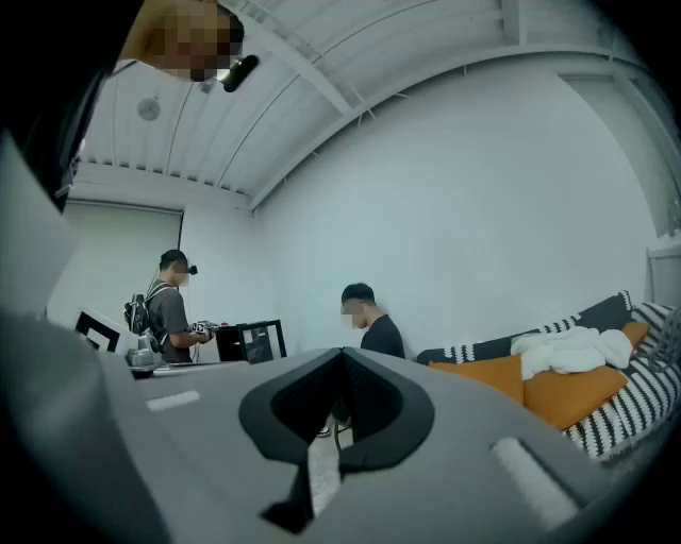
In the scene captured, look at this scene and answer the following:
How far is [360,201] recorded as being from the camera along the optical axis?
1.246m

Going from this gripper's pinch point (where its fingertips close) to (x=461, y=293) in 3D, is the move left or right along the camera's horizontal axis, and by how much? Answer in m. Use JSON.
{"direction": "right", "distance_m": 0.710}

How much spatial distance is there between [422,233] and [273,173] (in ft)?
6.447

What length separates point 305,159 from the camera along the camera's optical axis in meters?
1.675

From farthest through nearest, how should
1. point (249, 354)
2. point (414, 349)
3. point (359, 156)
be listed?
point (359, 156) > point (249, 354) > point (414, 349)

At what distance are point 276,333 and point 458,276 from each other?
1.468 metres

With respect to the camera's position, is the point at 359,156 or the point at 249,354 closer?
the point at 249,354

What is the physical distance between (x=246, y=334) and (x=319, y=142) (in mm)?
1931

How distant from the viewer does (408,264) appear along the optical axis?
3.347ft

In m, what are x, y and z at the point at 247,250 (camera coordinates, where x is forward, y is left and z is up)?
(1.975, 1.281, 0.260)

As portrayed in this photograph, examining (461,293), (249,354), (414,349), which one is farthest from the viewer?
(249,354)

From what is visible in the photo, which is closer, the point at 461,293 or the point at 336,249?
the point at 461,293

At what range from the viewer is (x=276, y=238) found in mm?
1884

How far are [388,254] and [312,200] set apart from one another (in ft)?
3.250

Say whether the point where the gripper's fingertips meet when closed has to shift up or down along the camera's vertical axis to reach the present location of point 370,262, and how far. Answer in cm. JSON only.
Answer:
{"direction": "up", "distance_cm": 10.1}

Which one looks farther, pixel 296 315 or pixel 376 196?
pixel 296 315

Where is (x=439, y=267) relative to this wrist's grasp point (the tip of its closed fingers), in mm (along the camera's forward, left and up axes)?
(799, -607, 67)

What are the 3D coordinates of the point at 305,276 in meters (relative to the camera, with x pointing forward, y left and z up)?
(1.549, 0.360, -0.072)

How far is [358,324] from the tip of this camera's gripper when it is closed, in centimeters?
85.4

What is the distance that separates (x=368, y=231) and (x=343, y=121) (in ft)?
3.643

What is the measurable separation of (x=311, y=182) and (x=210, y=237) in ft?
4.585

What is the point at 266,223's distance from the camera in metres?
2.038

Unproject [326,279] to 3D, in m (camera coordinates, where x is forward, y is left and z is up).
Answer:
(1.404, 0.145, -0.093)

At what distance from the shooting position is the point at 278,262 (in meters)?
1.826

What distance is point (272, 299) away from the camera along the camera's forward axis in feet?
6.128

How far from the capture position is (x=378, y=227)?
1151mm

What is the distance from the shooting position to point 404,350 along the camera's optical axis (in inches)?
38.86
